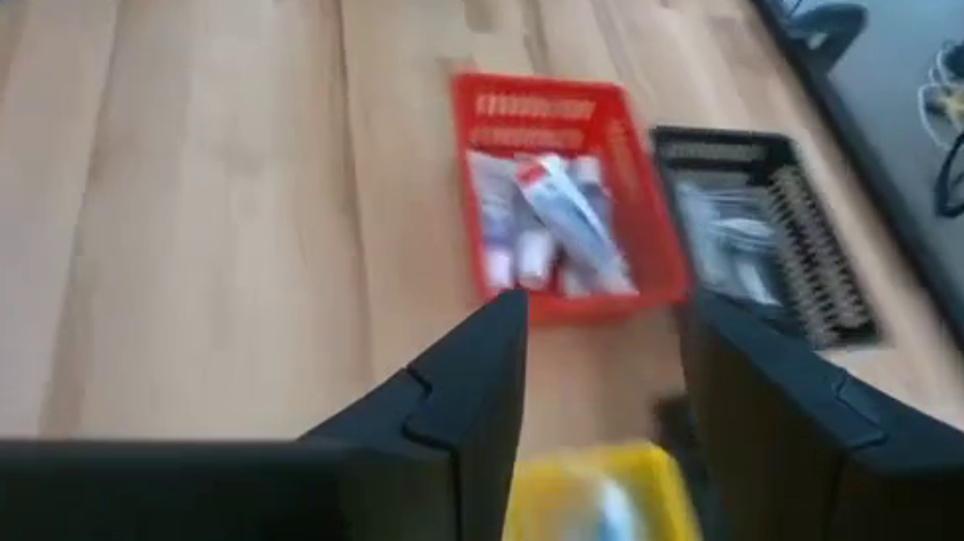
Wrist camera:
side shift to align with the yellow basket at x=550, y=496 (mm; positive means right) = -14
side shift to align with the red basket at x=524, y=113 (mm; positive means right) = -32
the red basket at x=524, y=113 along-axis offset from the gripper tips (mm) = 311
